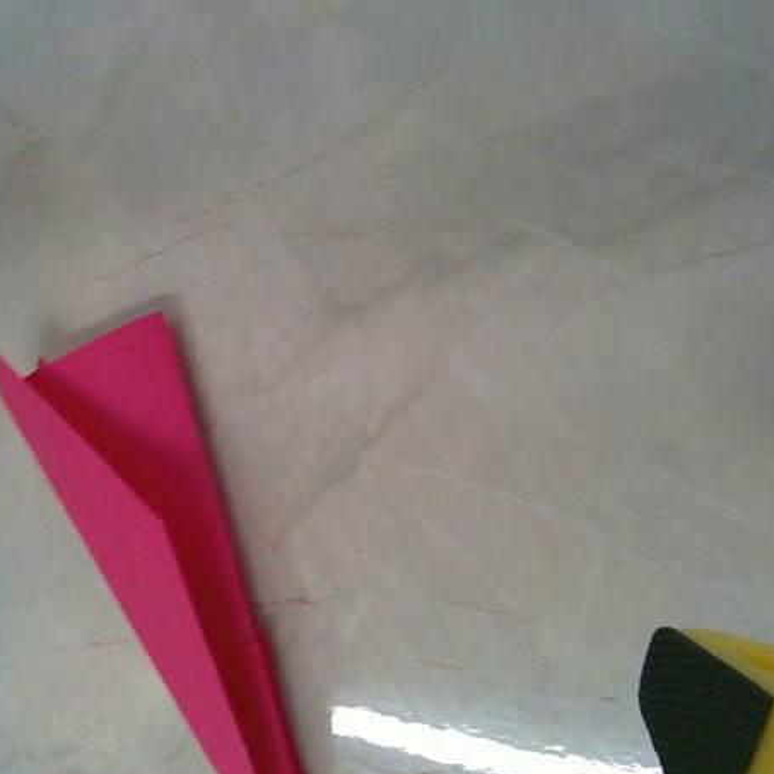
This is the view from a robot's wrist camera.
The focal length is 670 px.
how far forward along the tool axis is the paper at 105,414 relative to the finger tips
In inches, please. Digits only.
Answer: 4.7
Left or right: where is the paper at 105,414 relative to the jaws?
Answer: left
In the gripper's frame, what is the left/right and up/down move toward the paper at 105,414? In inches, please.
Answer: 2.5 left, 0.8 down
